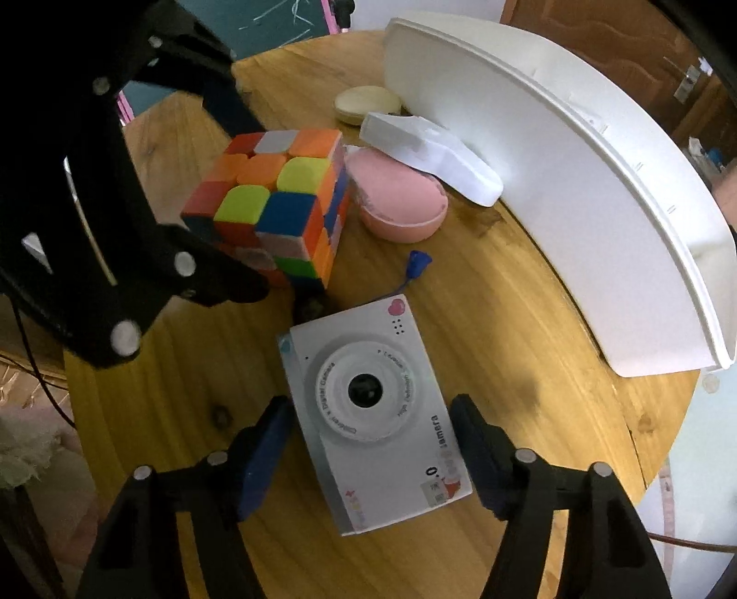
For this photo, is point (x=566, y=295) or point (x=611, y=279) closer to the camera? point (x=611, y=279)
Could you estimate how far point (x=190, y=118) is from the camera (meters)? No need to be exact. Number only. 0.19
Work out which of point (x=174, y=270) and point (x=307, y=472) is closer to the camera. point (x=174, y=270)
